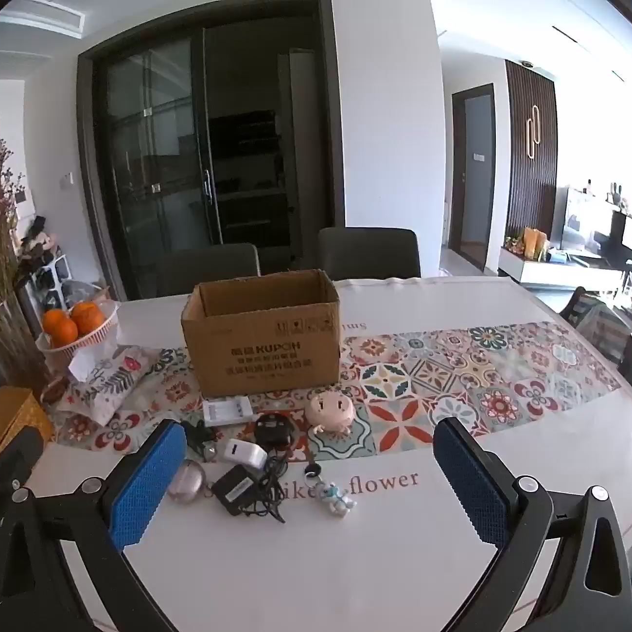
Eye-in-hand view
Operator: Is the pink round toy less than 100 millimetres in width? Reply YES or NO.
Robot: YES
Operator: With the patterned tile cloth @ <494, 378> as the reference, is the pink round toy to its left or right in the image?
Robot: left
Operator: Pick the patterned tile cloth @ <494, 378> as your reference: is the small bear keychain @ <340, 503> to the left or to the right in the frame?
Robot: left
